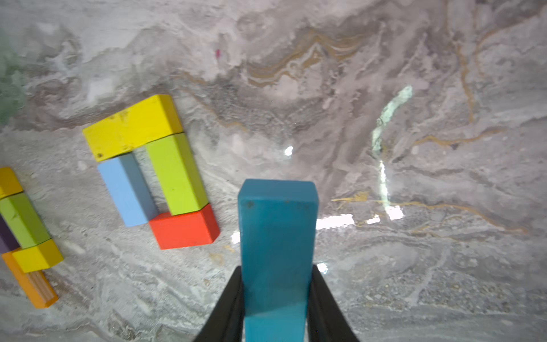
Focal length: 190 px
<question>How far from the camera would you say point column 328, row 178 is, in cm?</question>
<answer>14.2</answer>
<question>Which has the lower depth value, point column 479, row 258 or point column 485, row 17?</question>
<answer>point column 485, row 17</answer>
<question>Depth of point column 346, row 211 from the viewer, in cm?</question>
<answer>14.5</answer>
<question>Point column 191, row 278 is how far from the camera, in cm?</question>
<answer>20.5</answer>
